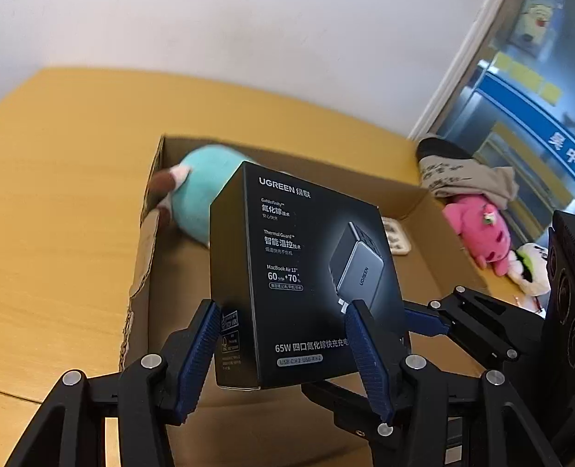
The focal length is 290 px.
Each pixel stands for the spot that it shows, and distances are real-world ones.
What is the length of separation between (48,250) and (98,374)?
148mm

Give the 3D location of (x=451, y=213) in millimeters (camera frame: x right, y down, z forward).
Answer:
(399, -47, 607)

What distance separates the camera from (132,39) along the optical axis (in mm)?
542

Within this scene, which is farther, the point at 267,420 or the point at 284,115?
the point at 284,115

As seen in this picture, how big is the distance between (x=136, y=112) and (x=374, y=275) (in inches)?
20.93

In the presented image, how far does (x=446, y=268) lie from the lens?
1.374 feet

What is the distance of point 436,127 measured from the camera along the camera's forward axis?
39.45 inches

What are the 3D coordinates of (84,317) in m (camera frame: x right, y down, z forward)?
(-0.187, 0.078, 0.205)

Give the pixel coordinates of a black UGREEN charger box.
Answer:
(310, 264)

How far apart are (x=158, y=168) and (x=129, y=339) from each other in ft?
0.648

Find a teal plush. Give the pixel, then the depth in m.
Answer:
[203,186], 0.252 m

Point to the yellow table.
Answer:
(32, 236)

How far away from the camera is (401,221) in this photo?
52.0 cm

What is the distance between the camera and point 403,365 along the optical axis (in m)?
0.070

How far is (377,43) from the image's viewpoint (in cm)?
72.0

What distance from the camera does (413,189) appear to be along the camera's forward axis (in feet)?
1.521

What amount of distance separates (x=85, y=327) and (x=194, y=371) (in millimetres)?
203

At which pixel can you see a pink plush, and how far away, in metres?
[480,236], 0.526 metres

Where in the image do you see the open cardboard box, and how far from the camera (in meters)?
(286, 160), 0.359 meters

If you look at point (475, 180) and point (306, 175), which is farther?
point (475, 180)

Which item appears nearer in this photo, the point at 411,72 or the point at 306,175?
the point at 306,175

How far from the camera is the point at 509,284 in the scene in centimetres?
57.4
